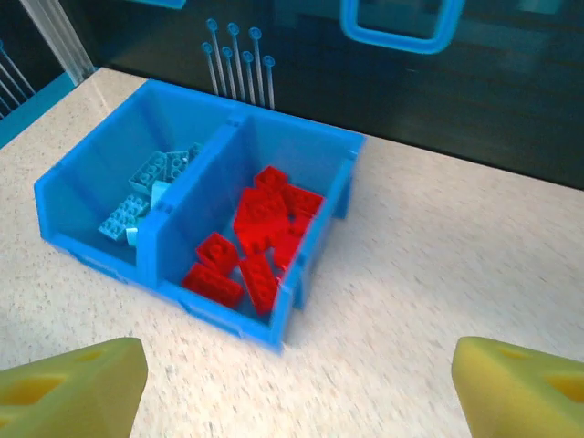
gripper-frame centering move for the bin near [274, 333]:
Left by 0.8 inches, down by 6.4 inches.
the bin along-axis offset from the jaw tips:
7.0 inches.
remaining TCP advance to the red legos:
11.9 inches.
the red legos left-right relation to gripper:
Left.
